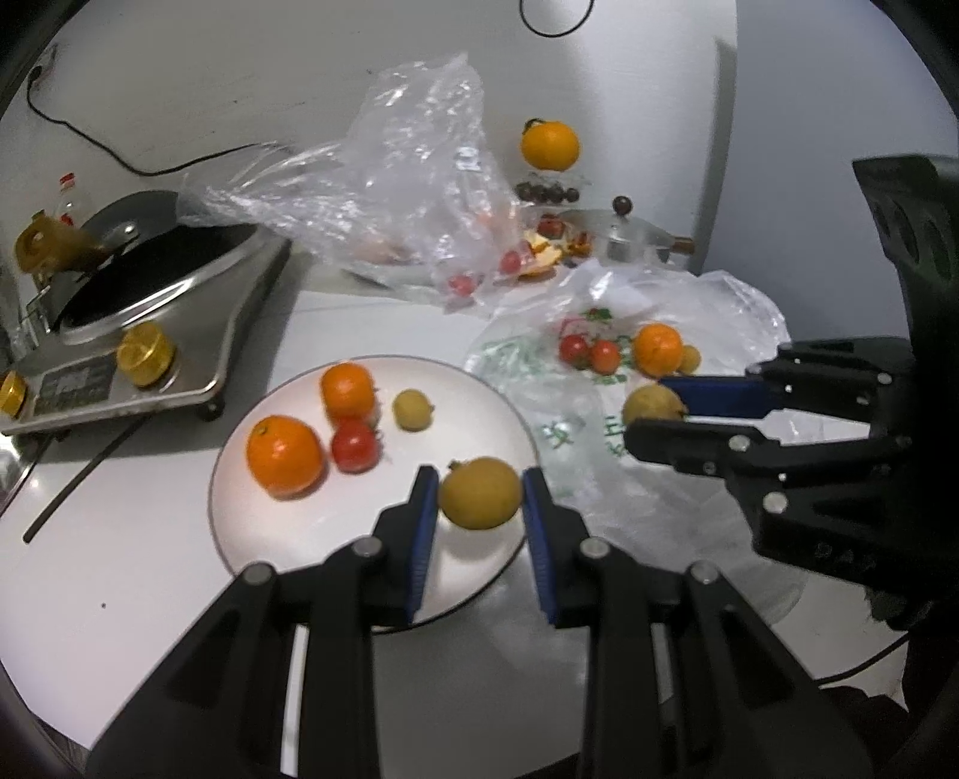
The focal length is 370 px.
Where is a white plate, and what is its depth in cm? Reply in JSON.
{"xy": [474, 423], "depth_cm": 22.2}
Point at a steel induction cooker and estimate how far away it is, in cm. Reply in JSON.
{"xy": [184, 287], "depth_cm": 22.2}
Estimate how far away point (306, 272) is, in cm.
44.3
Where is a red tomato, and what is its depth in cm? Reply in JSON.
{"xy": [354, 447], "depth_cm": 18.7}
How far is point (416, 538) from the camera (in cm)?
8.5
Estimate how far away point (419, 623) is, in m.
0.116
